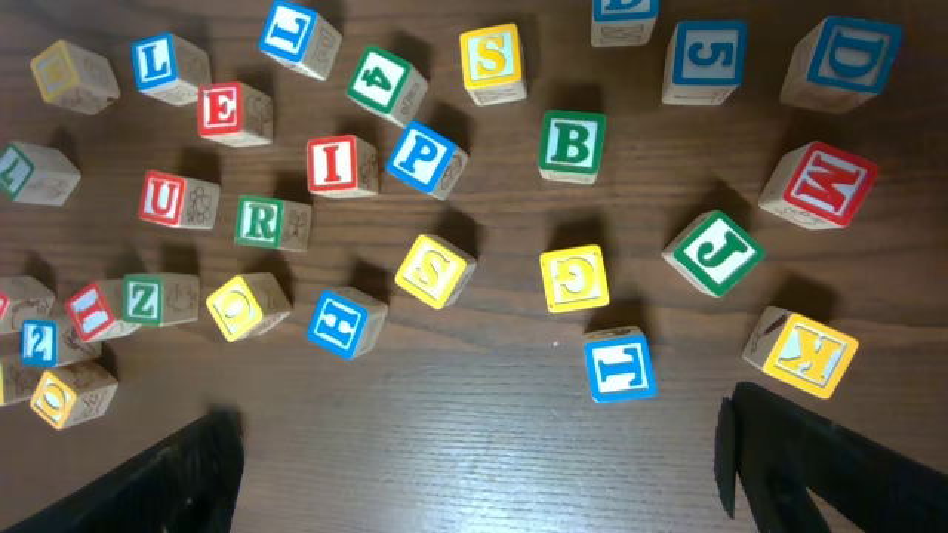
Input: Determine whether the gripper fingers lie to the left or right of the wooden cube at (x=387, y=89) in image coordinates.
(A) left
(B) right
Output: B
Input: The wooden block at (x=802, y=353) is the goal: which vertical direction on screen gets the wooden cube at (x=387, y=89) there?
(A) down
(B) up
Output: A
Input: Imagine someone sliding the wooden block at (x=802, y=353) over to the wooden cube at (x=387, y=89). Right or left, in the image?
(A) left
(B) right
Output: A
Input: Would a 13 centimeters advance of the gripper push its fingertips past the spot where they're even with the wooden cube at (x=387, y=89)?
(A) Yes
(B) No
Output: B
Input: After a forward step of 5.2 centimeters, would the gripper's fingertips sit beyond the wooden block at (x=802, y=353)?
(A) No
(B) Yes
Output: A
